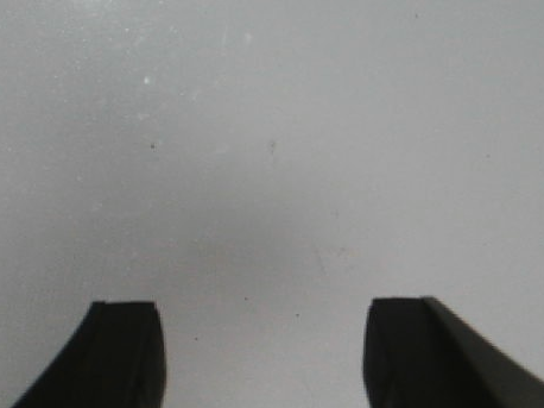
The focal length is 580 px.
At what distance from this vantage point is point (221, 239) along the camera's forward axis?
0.275 meters

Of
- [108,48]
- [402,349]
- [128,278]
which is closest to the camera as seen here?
[402,349]

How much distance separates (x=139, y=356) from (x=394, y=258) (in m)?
0.208

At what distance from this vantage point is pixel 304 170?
0.287 m

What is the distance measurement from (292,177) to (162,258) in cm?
7.4

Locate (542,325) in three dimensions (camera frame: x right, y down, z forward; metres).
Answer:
(0.127, 0.057, 0.285)

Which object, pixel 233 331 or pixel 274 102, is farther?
pixel 274 102

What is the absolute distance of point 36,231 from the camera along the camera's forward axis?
267 mm

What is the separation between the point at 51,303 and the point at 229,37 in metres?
0.155

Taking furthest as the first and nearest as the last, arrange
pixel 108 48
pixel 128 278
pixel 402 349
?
pixel 108 48 > pixel 128 278 > pixel 402 349

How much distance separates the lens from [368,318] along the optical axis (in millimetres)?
108

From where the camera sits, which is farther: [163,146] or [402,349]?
[163,146]

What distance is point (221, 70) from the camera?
11.50 inches

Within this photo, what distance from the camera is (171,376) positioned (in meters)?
0.262

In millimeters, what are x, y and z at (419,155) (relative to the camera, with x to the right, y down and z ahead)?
(74, -24, 295)

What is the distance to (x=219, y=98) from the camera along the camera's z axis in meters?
0.289

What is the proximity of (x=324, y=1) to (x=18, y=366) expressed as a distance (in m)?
0.230

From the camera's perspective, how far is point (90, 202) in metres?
0.272

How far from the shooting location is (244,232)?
277 millimetres

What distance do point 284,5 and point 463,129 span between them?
0.367ft

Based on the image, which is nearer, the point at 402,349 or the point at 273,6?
the point at 402,349

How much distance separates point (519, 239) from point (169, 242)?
0.556ft

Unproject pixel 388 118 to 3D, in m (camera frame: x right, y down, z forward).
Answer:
(0.059, -0.043, 0.297)
